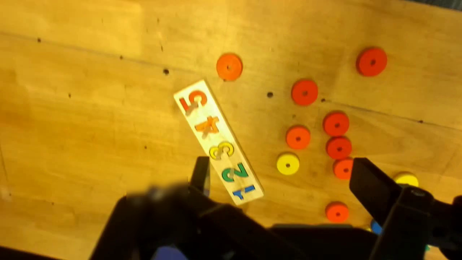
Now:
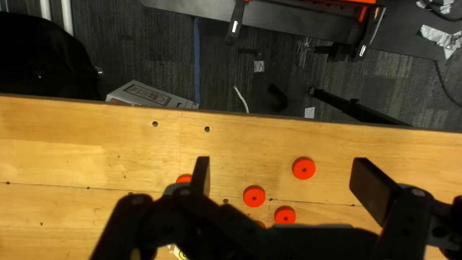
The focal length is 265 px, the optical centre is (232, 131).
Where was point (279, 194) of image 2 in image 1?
[334, 95]
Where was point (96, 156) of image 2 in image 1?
[133, 17]
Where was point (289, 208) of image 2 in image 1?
[343, 114]
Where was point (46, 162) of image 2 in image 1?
[79, 19]
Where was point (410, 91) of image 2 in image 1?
out of view
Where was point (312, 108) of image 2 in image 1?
hidden
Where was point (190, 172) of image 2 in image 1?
[235, 52]
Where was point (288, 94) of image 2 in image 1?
hidden
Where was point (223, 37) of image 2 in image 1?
out of view
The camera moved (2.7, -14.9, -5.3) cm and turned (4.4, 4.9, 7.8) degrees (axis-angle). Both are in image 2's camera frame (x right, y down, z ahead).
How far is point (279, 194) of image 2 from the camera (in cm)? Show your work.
In image 1: (334, 95)
Lens distortion: small
With the camera's turn undone = (334, 95) rotated by (-4.4, -4.9, -7.8) degrees = (304, 105)
Parallax in y = 105 − 194 = -89 px
Pixels from centre = 105 − 131 = -26 px
Depth = (focal length × move down − pixels from centre × move ahead) ÷ parallax = (265 × (-14.9) − (-26) × (-5.3)) ÷ (-89) = (-3948.5 − 137.8) ÷ (-89) = -4086.3 ÷ (-89) = 45.9 cm
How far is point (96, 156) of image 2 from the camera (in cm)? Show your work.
In image 1: (133, 17)
Lens distortion: small
With the camera's turn undone = (133, 17) rotated by (-4.4, -4.9, -7.8) degrees = (96, 52)
Parallax in y = 52 − 156 = -104 px
Pixels from centre = 52 − 131 = -79 px
Depth = (focal length × move down − pixels from centre × move ahead) ÷ parallax = (265 × (-14.9) − (-79) × (-5.3)) ÷ (-104) = (-3948.5 − 418.7) ÷ (-104) = -4367.2 ÷ (-104) = 42.0 cm
